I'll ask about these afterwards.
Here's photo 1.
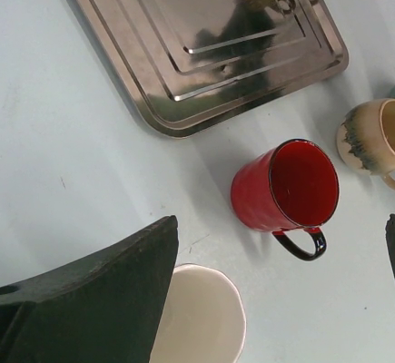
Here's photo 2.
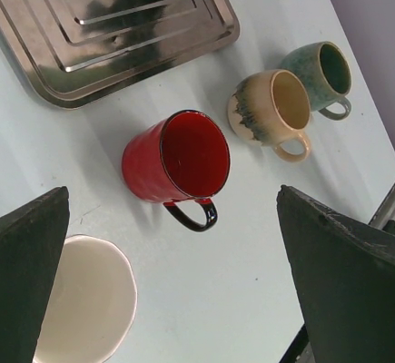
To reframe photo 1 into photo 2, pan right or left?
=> right
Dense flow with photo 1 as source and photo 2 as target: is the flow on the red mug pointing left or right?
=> left
